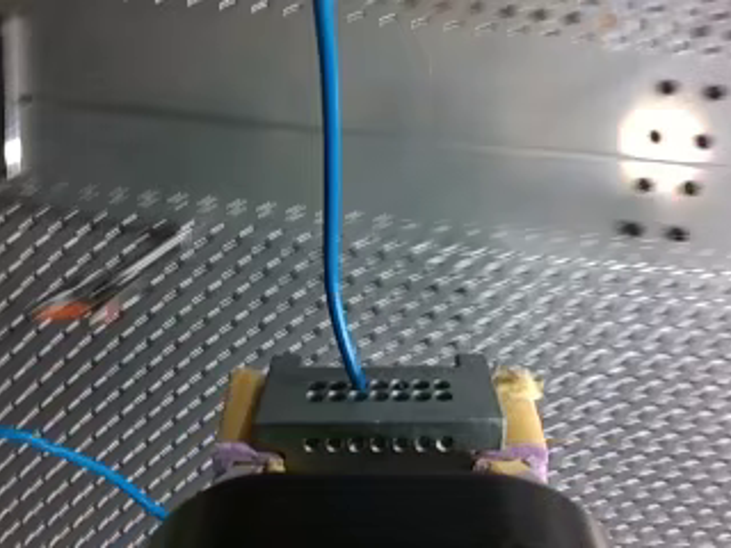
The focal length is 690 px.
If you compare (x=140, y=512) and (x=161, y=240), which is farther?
(x=140, y=512)

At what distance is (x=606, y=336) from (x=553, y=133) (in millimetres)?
147

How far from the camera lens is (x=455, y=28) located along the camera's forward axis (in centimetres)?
43.1

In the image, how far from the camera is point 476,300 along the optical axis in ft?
1.567

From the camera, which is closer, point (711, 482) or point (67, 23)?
point (67, 23)

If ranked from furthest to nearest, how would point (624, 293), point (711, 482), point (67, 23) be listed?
1. point (711, 482)
2. point (624, 293)
3. point (67, 23)

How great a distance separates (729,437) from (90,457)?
0.475 metres

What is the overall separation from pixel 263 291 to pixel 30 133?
7.21 inches

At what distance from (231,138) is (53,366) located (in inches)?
8.45

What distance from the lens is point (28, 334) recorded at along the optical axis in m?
0.497

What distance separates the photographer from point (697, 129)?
44.0 cm

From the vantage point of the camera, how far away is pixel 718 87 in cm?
43.3

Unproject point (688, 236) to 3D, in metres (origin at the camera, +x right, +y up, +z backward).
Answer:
(0.216, 0.025, -0.459)

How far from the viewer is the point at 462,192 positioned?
18.03 inches

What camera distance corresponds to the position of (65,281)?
1.593 feet

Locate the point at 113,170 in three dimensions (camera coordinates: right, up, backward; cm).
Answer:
(-16.8, 6.9, -46.4)

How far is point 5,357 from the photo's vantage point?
50.4 centimetres
